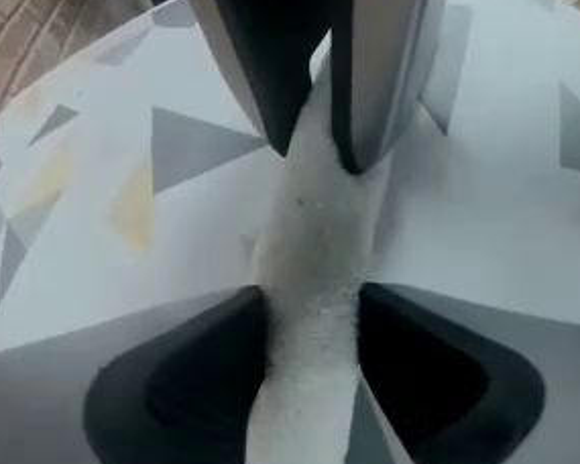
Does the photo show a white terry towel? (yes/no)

yes

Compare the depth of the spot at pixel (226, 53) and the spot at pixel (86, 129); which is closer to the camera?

Of the spot at pixel (226, 53) and the spot at pixel (86, 129), nearest the camera position is the spot at pixel (226, 53).

